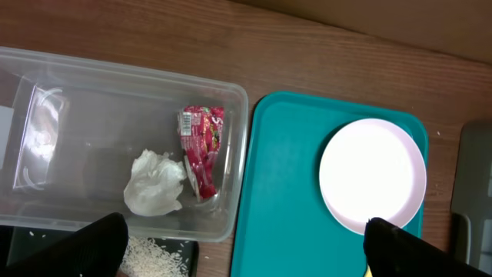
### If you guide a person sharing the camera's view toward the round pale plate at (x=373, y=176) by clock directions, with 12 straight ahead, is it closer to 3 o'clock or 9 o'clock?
3 o'clock

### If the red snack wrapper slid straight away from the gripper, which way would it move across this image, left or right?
left

